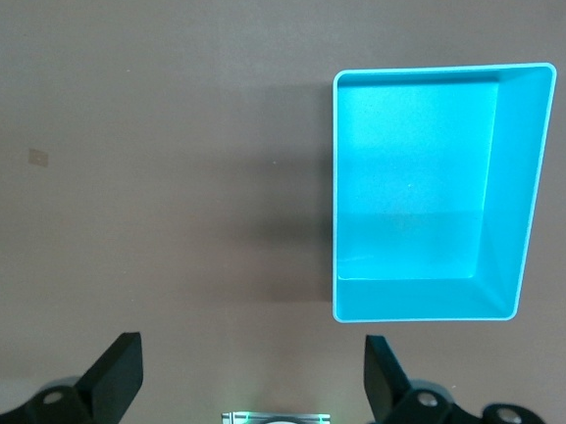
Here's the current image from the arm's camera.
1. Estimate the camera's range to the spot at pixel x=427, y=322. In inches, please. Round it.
Around 24in.
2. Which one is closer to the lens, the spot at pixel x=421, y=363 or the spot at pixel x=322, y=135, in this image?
The spot at pixel x=322, y=135.
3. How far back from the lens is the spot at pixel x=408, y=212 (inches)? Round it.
Around 22in.
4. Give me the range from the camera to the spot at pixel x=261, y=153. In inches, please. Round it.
Around 22in.
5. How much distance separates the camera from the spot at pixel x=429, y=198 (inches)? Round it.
Around 22in.
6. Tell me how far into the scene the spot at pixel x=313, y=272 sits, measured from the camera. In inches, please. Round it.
Around 24in.
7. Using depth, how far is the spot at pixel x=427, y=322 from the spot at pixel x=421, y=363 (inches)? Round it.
Around 3in.
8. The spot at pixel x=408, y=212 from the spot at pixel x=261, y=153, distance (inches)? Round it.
Around 9in.
